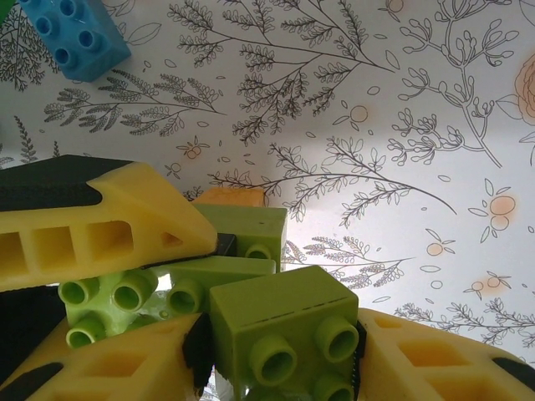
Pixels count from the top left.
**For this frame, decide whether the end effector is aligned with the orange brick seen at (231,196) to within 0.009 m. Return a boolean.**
false

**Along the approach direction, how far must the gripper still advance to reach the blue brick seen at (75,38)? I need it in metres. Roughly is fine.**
I'd say 0.11 m.

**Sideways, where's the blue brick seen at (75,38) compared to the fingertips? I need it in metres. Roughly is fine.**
For the blue brick seen at (75,38): 0.10 m left.

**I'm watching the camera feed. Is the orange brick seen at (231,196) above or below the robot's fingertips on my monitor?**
The orange brick seen at (231,196) appears above the robot's fingertips in the photo.

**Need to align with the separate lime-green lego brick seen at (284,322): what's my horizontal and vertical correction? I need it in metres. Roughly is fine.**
It needs 0.00 m right and 0.02 m up.

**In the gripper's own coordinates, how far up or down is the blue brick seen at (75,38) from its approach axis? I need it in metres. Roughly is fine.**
Shift 0.08 m up to line up.

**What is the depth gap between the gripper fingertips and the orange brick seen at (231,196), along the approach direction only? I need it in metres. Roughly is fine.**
0.09 m forward.

